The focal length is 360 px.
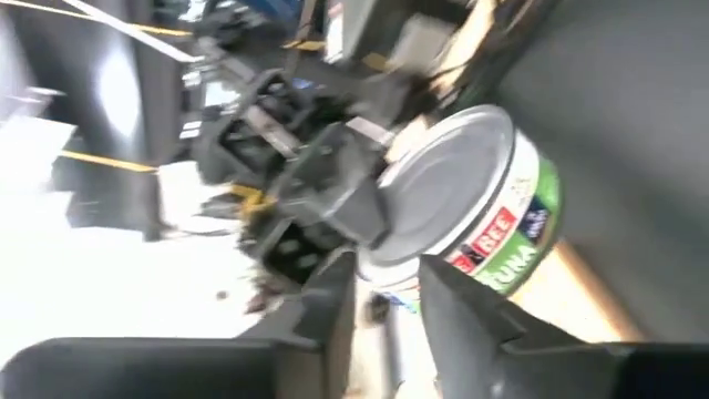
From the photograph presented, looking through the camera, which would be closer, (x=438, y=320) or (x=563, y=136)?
(x=438, y=320)

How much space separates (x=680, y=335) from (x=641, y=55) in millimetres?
245

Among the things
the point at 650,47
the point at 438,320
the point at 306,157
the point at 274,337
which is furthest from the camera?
the point at 650,47

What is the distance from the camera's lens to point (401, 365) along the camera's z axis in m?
0.639

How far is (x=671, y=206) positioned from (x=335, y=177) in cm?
28.4

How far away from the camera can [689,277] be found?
10.55 inches

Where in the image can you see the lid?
(427, 190)

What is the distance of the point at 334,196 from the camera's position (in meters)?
0.182

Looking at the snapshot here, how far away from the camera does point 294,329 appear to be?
0.061 m

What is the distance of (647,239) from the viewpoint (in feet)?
0.983

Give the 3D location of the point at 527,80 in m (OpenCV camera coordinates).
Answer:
(0.223, -0.160, 0.467)

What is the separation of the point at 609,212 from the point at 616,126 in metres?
0.083

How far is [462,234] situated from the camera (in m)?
0.147

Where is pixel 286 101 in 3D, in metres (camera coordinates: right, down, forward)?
(-0.041, -0.058, 0.206)

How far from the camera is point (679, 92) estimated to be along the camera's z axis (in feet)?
0.968

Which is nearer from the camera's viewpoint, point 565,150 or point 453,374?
point 453,374

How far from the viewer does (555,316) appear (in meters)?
0.360

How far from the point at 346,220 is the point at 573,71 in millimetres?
370
